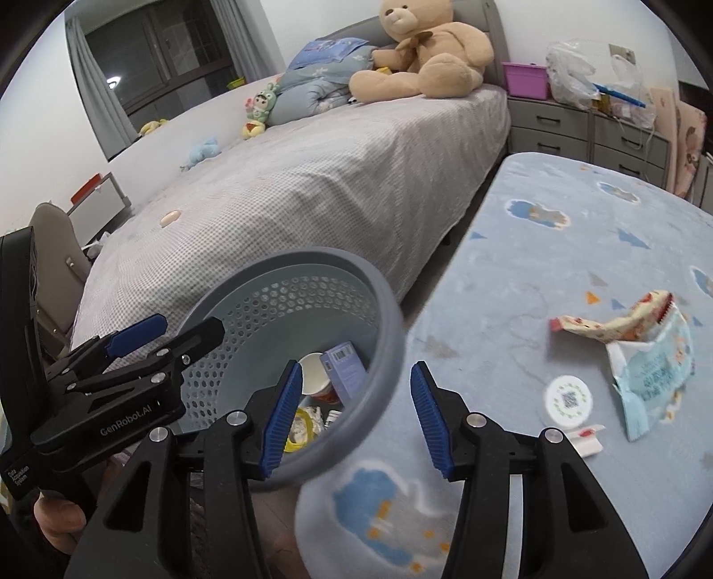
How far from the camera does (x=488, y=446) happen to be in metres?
0.062

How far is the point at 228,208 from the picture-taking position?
37.8 cm

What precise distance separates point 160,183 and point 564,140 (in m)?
2.239

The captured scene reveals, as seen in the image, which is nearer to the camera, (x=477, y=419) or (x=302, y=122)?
(x=477, y=419)

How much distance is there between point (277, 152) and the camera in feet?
1.902

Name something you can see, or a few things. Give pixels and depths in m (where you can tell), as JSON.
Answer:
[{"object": "small white packet", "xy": [584, 439]}, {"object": "light-blue patterned cloth", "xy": [557, 250], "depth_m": 0.228}, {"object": "round white lid", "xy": [568, 397], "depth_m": 0.129}]

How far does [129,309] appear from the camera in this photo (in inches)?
10.97

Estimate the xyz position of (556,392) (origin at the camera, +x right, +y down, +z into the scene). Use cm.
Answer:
(12.9, 6.1, 13.5)

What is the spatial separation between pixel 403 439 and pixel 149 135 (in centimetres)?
192.1

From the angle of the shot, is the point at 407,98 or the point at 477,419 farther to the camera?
the point at 407,98

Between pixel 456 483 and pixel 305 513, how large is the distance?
97mm

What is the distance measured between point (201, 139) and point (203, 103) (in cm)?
27.8

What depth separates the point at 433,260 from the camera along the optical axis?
2.952 ft

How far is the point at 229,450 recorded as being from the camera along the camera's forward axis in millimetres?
60

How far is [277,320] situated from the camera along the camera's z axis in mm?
375

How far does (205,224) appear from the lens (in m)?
0.361

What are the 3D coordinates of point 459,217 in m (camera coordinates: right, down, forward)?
(0.338, -0.267, 0.831)
